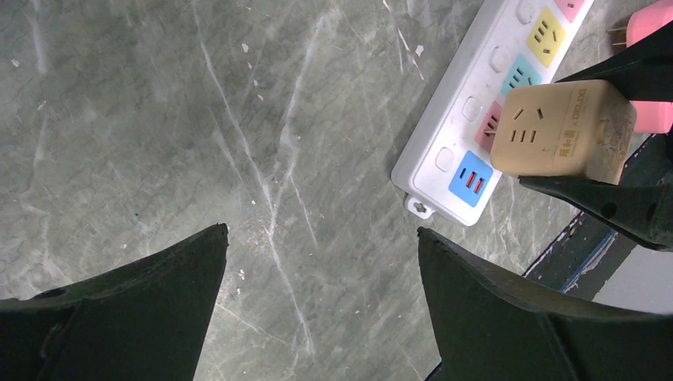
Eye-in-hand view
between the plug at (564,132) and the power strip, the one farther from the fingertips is the power strip.
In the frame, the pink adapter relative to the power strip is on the right.
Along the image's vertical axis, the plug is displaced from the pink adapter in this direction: down.
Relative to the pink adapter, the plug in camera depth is closer.
